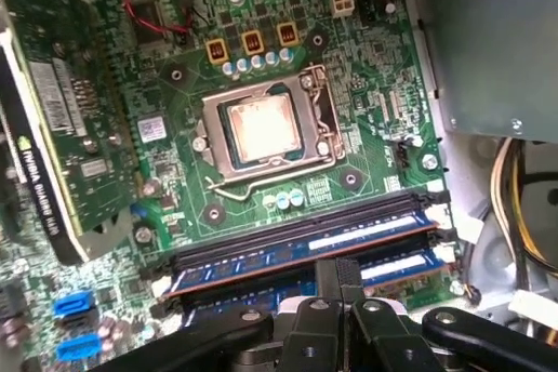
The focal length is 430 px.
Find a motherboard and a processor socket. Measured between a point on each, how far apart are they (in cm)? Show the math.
Motherboard: at (212, 53), depth: about 21.6 cm
Processor socket: at (261, 130), depth: about 22.0 cm
Difference in the image plane: about 4.6 cm
Depth difference = 22.0 - 21.6 = 0.4 cm
Straight-line distance = sqrt(difference in the image plane^2 + depth difference^2) = sqrt(4.6^2 + 0.4^2) = 4.6 cm
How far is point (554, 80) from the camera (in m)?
0.134
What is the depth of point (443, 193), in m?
0.211
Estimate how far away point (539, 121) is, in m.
0.148
